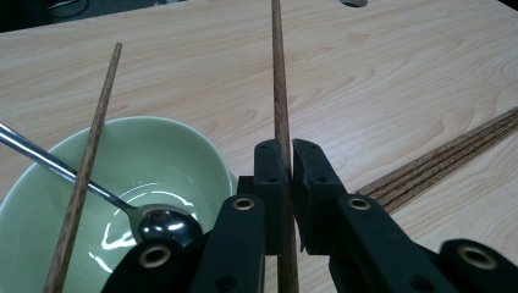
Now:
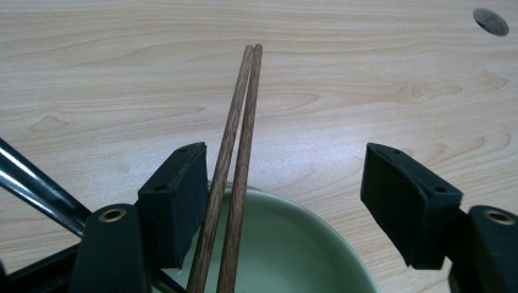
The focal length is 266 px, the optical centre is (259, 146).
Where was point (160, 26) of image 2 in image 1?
[88, 60]
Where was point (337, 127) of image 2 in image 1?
[233, 94]
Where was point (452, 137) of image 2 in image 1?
[327, 81]
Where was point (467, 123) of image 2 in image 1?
[338, 70]
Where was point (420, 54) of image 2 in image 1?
[296, 32]
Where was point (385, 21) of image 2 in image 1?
[266, 17]
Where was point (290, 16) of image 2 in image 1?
[189, 31]
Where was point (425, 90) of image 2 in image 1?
[302, 55]
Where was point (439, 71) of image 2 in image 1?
[312, 40]
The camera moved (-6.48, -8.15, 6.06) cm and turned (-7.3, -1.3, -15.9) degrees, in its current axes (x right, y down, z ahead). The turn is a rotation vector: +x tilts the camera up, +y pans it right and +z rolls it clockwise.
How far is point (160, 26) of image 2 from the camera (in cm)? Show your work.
In image 1: (88, 60)
Lens distortion: small
Corrected for the turn = (88, 60) rotated by (7.3, 1.3, 15.9) degrees = (122, -23)
Parallax in y = -23 - 26 = -49 px
Pixels from centre = -23 - 146 = -169 px
Depth = (focal length * move down - pixels from centre * move ahead) / parallax = (266 * (-8.15) - (-169) * 6.06) / (-49) = (-2167.9 - (-1024.14)) / (-49) = -1143.76 / (-49) = 23.3 cm
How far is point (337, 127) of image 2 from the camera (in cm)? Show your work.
In image 1: (233, 94)
Lens distortion: small
Corrected for the turn = (233, 94) rotated by (7.3, 1.3, 15.9) degrees = (259, 54)
Parallax in x = 259 - 337 = -78 px
Pixels from centre = 259 - 259 = 0 px
Depth = (focal length * move right - pixels from centre * move ahead) / parallax = (266 * (-6.48) - 0 * 6.06) / (-78) = (-1723.68 - 0) / (-78) = -1723.68 / (-78) = 22.1 cm
